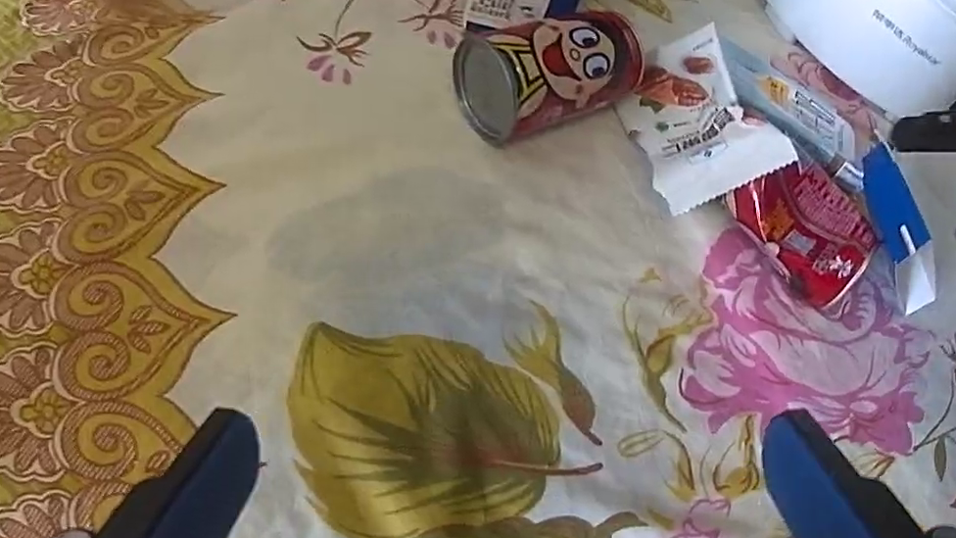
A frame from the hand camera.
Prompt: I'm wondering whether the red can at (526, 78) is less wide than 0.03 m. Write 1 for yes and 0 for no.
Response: 0

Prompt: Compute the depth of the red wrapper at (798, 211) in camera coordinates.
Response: 0.277 m.

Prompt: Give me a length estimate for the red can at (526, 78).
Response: 0.094 m.

